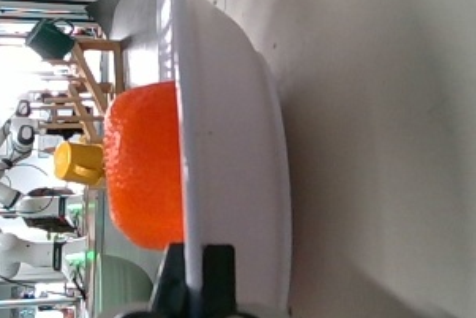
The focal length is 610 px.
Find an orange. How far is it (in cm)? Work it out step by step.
Position in the image: (141, 122)
Endpoints: (138, 87), (146, 246)
Apparent span = √((146 - 138)² + (246 - 87)²) = 159 px
Physical span ≈ 5.7 cm
Distance from the camera = focal length · physical span / apparent span = 610 · 5.7 / 159 = 21.9 cm
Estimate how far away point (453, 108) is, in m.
0.127
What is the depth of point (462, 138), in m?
0.124
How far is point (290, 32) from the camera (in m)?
0.229
